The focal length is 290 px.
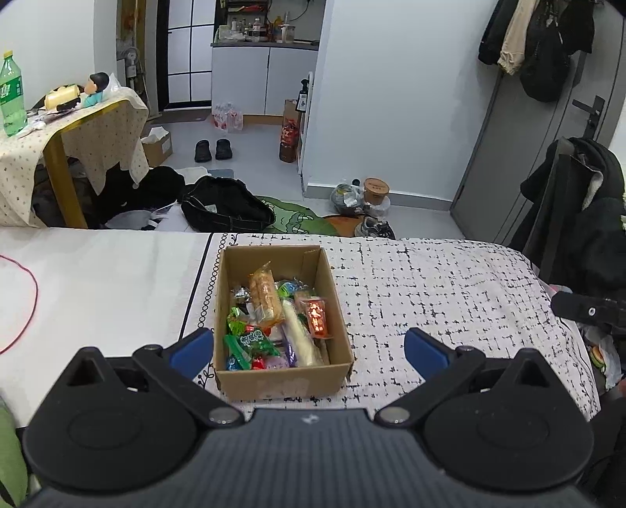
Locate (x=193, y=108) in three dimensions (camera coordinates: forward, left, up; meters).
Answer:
(2.590, 1.224, 1.599)

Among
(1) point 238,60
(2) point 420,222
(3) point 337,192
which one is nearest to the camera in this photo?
(3) point 337,192

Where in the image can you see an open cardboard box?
(234,273)

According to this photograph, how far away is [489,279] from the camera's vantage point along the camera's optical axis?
0.521 meters

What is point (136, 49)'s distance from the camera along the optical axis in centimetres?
185.9

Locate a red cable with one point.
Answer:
(36,296)

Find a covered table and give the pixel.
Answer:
[58,129]

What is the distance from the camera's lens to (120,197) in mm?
1145

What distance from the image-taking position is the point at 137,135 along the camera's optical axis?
73.5 cm

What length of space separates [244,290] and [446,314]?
1.156ft

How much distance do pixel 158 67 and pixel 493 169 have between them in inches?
120.83

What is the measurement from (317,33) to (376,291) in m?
2.580

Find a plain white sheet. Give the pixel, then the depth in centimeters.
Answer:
(98,281), 44.2 centimeters

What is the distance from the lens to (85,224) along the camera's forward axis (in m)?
0.780

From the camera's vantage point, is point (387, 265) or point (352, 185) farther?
point (352, 185)

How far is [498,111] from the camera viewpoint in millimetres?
1132

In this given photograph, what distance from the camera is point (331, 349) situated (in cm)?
37.7

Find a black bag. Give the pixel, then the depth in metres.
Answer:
(227, 206), 1.115 metres

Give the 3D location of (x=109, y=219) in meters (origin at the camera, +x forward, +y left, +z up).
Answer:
(1.118, 0.934, 0.194)

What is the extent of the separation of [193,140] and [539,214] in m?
2.246

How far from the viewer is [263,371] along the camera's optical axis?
28.3 centimetres
